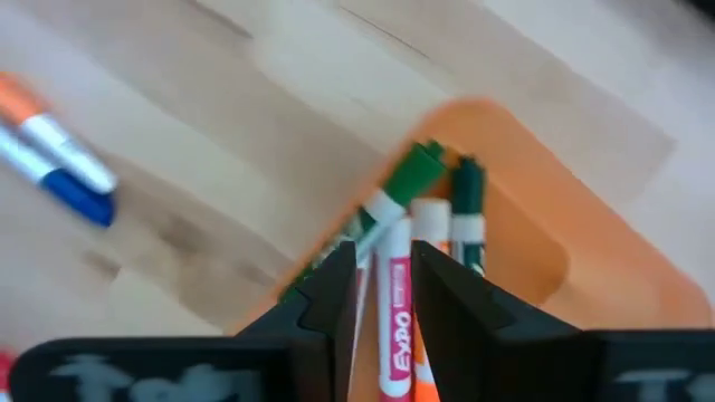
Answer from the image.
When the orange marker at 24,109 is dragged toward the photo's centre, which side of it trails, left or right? Left
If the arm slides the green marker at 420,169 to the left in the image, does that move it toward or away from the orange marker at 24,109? Toward
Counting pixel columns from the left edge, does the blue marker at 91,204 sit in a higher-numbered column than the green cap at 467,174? No
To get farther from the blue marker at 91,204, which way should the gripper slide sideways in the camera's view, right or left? Right
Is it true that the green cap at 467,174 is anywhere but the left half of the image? Yes
